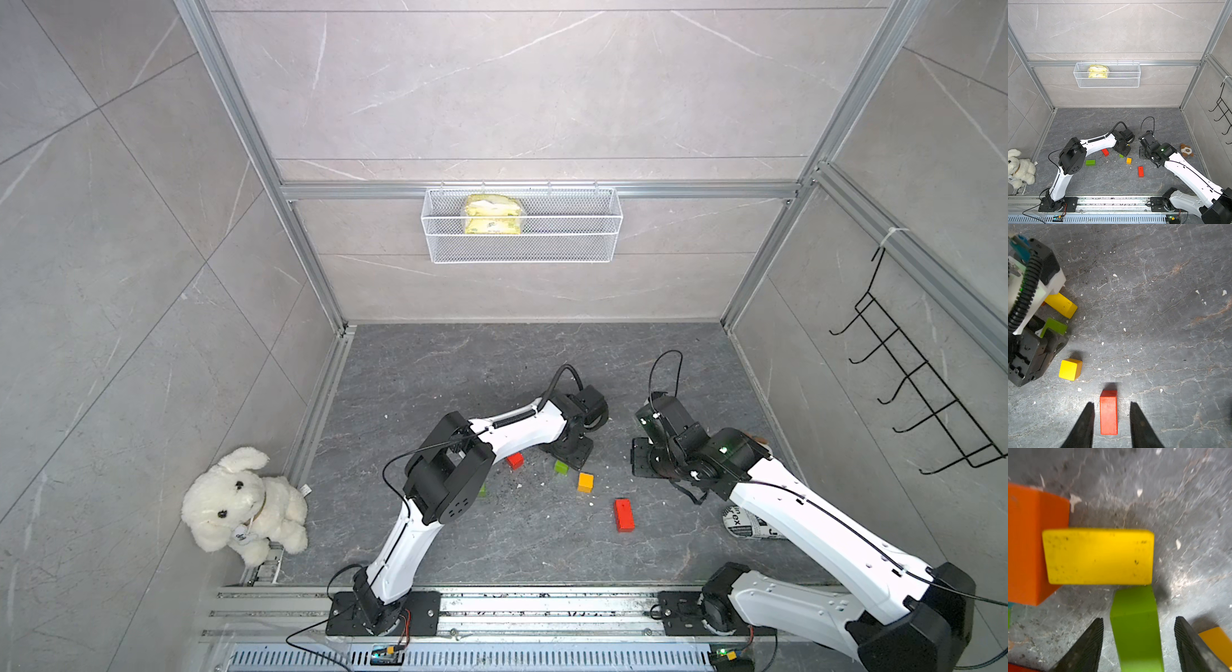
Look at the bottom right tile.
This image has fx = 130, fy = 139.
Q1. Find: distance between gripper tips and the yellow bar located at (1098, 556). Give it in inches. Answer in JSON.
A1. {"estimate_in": 2.4}

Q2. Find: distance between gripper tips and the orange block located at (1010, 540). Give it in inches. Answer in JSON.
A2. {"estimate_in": 3.6}

